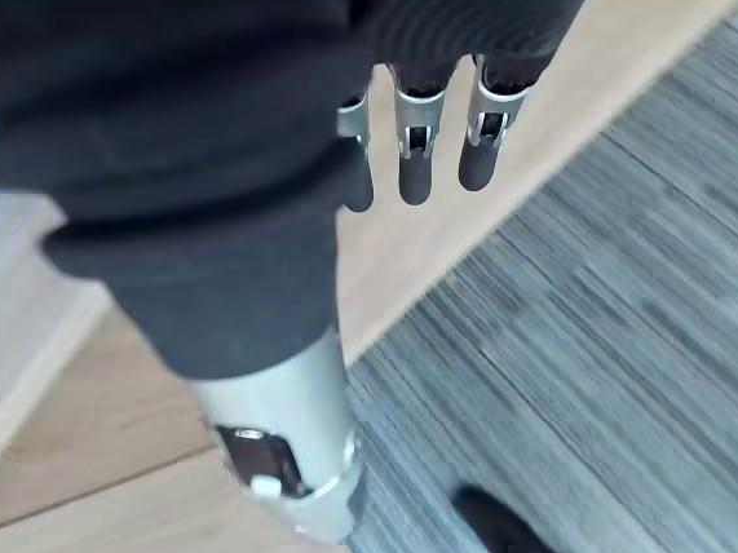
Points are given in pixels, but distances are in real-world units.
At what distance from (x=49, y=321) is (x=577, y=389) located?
54.2cm

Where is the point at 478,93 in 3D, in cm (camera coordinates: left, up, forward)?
(-3.6, 6.0, 13.1)

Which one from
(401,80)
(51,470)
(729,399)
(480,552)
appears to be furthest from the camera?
(480,552)

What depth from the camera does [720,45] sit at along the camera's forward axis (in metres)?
0.47

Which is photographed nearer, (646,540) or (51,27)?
(51,27)

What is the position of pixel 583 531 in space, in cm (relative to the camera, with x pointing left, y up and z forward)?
(-27.2, -32.4, 48.1)

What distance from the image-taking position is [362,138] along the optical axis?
5.98 inches

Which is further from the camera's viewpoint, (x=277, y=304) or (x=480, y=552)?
(x=480, y=552)

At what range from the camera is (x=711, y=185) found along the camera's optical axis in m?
0.47

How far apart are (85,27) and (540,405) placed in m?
0.57

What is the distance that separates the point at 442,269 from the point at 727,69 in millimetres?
415

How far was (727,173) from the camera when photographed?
0.46 m

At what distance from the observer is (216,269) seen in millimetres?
57

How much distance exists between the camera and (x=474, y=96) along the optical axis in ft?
0.44

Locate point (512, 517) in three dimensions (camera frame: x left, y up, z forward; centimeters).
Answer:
(-19.5, -32.8, 51.8)

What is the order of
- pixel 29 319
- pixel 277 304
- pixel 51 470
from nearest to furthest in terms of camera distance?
pixel 277 304, pixel 29 319, pixel 51 470

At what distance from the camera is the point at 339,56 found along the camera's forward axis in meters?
0.05

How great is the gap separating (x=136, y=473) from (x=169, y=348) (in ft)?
1.50

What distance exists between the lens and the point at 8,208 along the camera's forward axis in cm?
22.3

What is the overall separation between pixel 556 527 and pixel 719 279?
366 millimetres

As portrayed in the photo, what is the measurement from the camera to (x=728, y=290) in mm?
447

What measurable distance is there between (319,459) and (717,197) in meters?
0.58

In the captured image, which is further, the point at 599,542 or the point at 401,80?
the point at 599,542
